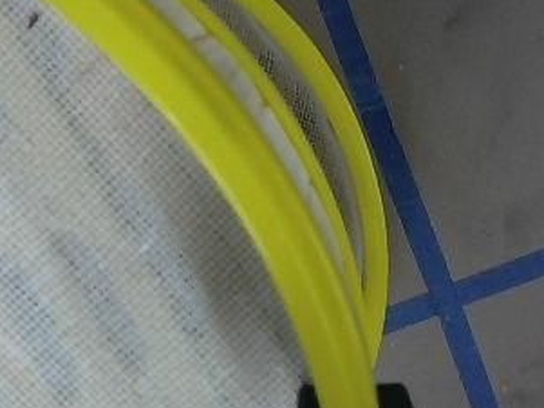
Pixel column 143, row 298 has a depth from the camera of 170 millimeters.
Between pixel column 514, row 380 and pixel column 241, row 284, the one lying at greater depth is pixel column 514, row 380.
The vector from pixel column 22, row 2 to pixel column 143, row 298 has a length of 62 millimeters.
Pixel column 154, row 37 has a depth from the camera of 123 millimeters.
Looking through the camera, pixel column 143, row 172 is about 159 millimeters away.
